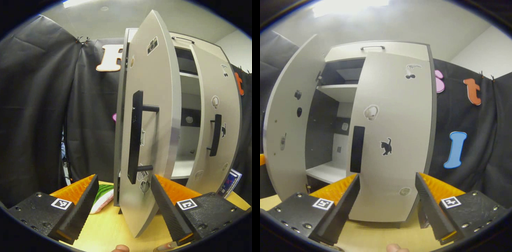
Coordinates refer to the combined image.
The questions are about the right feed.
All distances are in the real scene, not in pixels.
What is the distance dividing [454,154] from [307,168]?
3.017 ft

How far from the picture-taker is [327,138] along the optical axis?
57.2 centimetres

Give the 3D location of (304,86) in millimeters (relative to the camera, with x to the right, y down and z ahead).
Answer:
(-307, -171, 316)

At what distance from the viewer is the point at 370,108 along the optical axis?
33.3 cm

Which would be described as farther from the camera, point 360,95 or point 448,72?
point 448,72

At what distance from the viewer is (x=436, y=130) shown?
2.342ft

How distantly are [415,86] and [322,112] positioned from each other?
0.46 metres

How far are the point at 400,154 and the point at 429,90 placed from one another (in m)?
0.27

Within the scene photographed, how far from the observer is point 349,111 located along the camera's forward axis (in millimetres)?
653

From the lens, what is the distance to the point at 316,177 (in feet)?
1.15

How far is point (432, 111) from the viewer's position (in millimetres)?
353

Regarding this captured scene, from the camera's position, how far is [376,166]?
0.33 meters

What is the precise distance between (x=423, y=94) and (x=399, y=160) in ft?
0.86

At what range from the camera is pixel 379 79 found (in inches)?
13.45

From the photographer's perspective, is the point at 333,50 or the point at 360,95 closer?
the point at 360,95

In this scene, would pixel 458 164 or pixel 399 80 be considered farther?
pixel 458 164

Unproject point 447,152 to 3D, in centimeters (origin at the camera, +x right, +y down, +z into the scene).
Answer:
(44.8, 21.2, 70.0)
